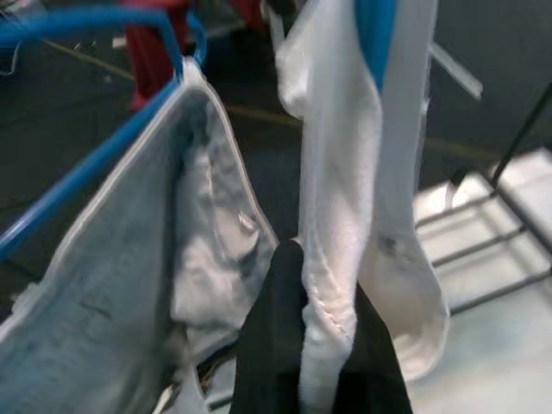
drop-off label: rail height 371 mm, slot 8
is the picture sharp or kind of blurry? kind of blurry
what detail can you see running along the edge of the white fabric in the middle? there's a line of stitching along its edge.
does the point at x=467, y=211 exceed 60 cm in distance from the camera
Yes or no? Yes.
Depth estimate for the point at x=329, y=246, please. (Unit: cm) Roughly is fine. 6
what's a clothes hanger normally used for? it's for hanging up clothes so they stay neat or can dry.
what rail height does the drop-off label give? the label gives a rail height of 371 mm.
